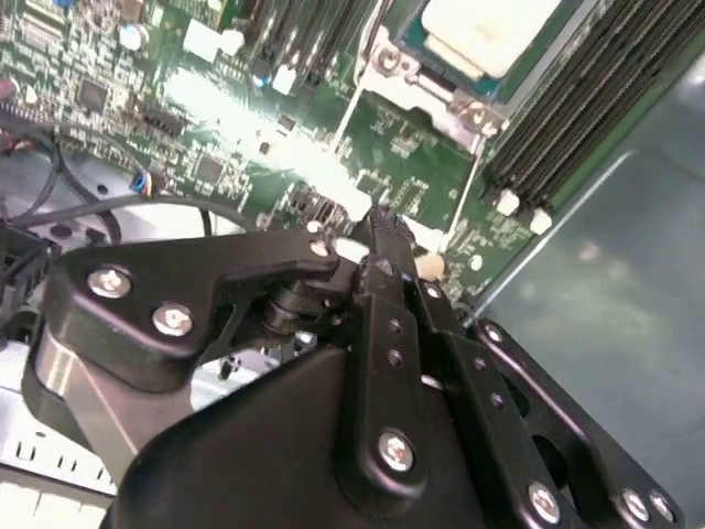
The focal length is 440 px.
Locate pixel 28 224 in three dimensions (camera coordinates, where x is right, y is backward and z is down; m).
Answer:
(-0.152, -0.204, -0.018)

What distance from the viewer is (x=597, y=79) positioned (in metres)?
0.19

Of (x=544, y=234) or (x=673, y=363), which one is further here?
(x=673, y=363)

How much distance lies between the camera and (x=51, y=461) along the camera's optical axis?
8.21 inches

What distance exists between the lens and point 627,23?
17.6cm

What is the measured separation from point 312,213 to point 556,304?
0.464 feet

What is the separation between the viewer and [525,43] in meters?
0.17

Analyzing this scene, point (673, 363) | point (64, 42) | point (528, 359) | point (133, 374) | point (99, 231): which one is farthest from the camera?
point (673, 363)

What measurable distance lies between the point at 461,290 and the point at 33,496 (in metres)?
0.25

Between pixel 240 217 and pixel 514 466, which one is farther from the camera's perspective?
pixel 240 217

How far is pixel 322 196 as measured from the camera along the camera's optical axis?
21.9cm

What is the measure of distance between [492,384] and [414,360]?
0.73 inches

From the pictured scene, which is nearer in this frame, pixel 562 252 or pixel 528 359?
pixel 528 359

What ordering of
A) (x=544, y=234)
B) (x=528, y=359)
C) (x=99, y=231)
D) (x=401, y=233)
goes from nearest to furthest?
1. (x=528, y=359)
2. (x=401, y=233)
3. (x=544, y=234)
4. (x=99, y=231)

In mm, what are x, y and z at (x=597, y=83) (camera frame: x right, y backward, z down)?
(107, -188, -78)

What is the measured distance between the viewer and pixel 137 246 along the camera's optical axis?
0.08 metres

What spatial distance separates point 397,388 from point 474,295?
0.19m

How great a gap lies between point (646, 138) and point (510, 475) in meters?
0.19

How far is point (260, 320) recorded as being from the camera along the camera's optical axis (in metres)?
0.11

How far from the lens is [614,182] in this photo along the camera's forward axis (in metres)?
0.20

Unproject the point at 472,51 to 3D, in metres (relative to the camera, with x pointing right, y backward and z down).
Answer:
(0.049, -0.176, -0.086)

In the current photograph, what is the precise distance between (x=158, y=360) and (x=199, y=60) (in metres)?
0.16

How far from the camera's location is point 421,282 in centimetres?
12.9
